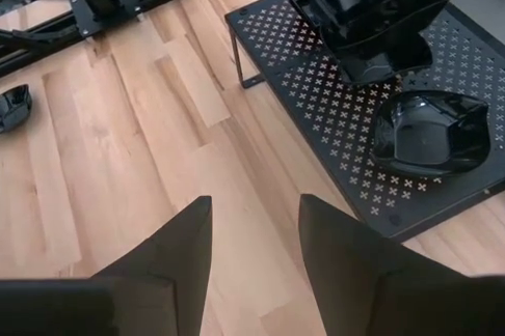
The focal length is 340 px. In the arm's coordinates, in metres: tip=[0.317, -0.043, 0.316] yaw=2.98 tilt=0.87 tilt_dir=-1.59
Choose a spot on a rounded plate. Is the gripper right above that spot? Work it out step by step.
Rounded plate: pixel (431, 134)
Spot straight below the gripper: (283, 300)
Error right in the image: about 0.145 m
Error up in the image: about 0.122 m
Image right, in the arm's axes = (cos(yaw), sin(yaw)) = (cos(2.98), sin(2.98)) = (-0.987, 0.161)
Image up, in the arm's axes = (-sin(yaw), cos(yaw)) = (-0.161, -0.987)
Move = error right * image right + error up * image up = 0.145 * (-0.987, 0.161) + 0.122 * (-0.161, -0.987) = (-0.163, -0.097) m
Target = tip + move = (0.317, -0.043) + (-0.163, -0.097) = (0.154, -0.140) m
Length of the move = sqrt((-0.163)^2 + (-0.097)^2) = 0.190 m
Lined up (within 0.02 m)? 0.190 >= 0.02, so no
